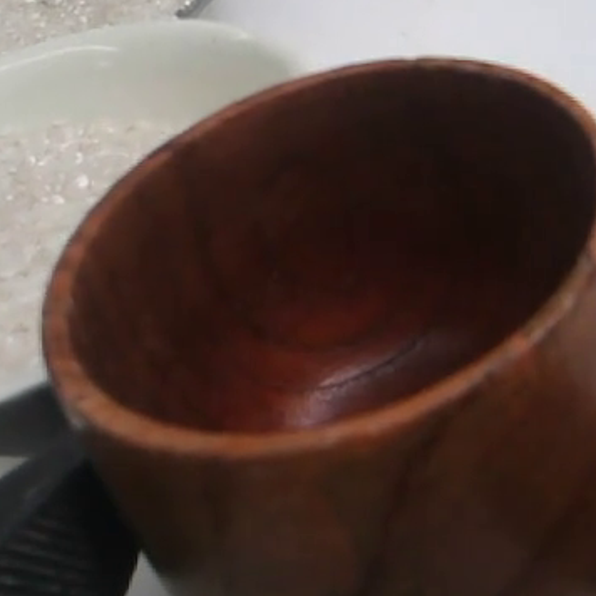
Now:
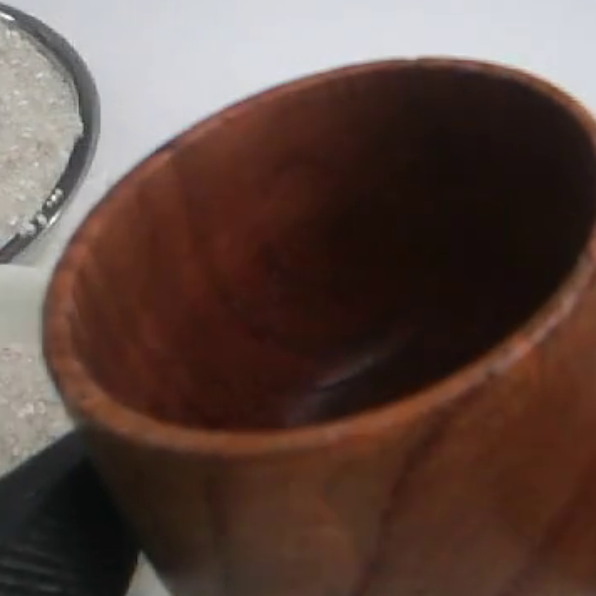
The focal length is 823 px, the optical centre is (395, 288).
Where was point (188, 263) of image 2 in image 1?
moved
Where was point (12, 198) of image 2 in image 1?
[149, 16]
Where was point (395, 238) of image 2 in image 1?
moved
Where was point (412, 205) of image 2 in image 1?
moved
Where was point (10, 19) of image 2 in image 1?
out of view
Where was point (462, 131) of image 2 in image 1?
moved
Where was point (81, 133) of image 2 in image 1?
out of view
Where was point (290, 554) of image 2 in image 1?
moved
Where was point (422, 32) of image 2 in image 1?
out of view
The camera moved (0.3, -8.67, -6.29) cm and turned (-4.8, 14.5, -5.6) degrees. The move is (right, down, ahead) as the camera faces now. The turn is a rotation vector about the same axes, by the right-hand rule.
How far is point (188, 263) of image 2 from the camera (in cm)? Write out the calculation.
In image 1: it moved, so can't triangulate
Depth ~ 11.8 cm
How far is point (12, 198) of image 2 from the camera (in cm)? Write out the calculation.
In image 1: (149, 16)
Lens distortion: small
Corrected for the turn = (149, 16) rotated by (4.8, -14.5, 5.6) degrees = (-79, -138)
Disparity in y = -138 - 198 = -336 px
Pixels from centre = -138 - 288 = -426 px
Depth = (focal length * move down - pixels from centre * move ahead) / disparity = (823 * (-8.67) - (-426) * (-6.29)) / (-336) = (-7135.41 - 2679.54) / (-336) = -9814.95 / (-336) = 29.2 cm
